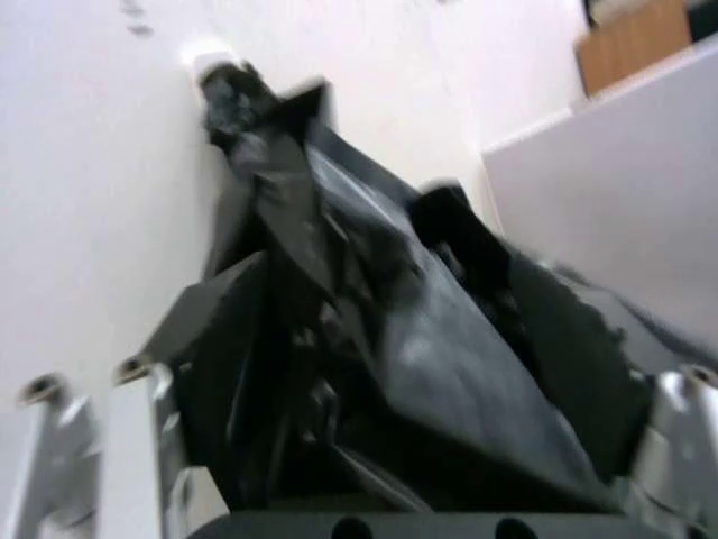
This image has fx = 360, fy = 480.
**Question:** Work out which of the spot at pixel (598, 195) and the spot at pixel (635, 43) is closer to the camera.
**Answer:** the spot at pixel (598, 195)

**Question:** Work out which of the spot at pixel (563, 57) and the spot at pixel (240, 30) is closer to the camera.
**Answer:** the spot at pixel (240, 30)

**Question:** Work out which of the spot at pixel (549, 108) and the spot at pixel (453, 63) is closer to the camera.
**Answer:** the spot at pixel (453, 63)

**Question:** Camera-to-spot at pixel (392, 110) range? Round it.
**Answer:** 0.55m

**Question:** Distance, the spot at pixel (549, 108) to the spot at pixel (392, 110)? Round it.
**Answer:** 0.80m

